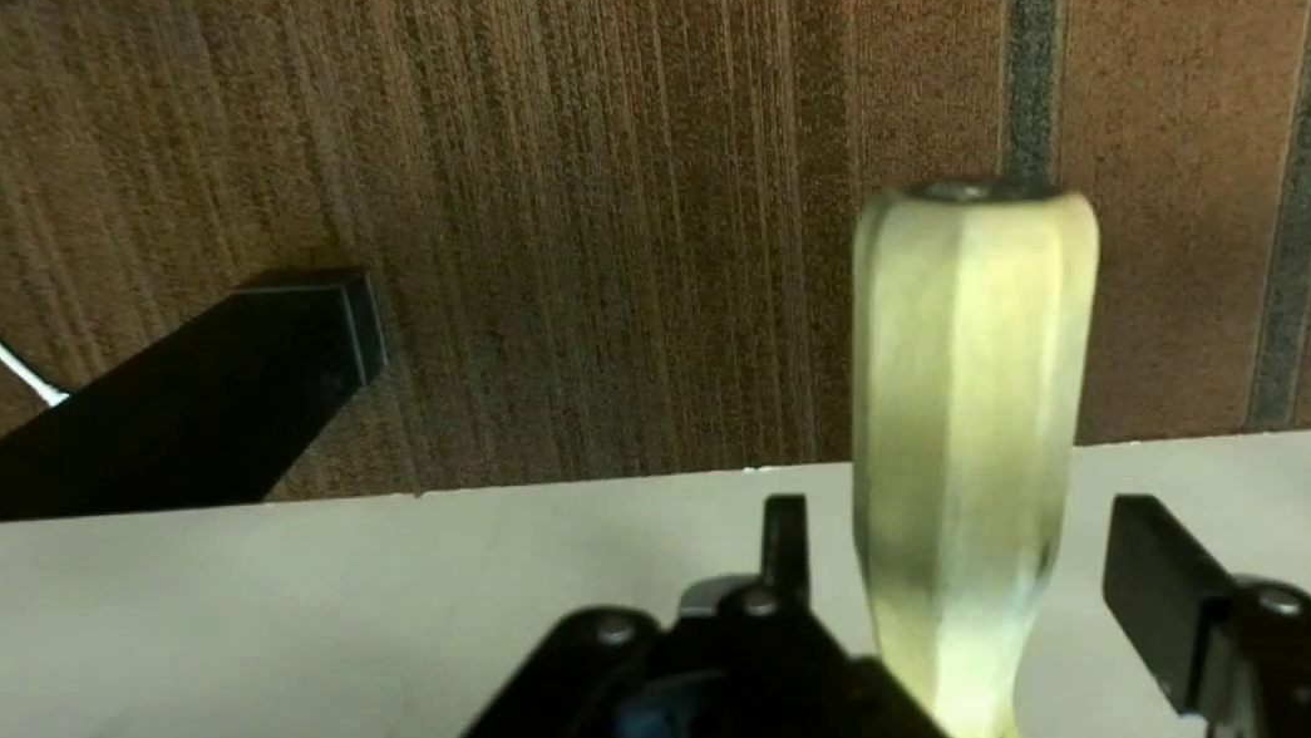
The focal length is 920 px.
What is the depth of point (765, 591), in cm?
12.6
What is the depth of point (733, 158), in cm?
91.0
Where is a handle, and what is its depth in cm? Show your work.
Location: (976, 408)
Opposite edges: (853, 452), (1069, 473)
Apparent size = sqrt((1069 - 853)^2 + (473 - 452)^2) = 217 px
True size: about 3.2 cm
Distance from the camera = focal length * true size / apparent size = 920 * 3.2 / 217 = 13.6 cm
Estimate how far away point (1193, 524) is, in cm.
36.3
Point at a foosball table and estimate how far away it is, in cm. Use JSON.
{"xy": [481, 596], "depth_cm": 33.4}
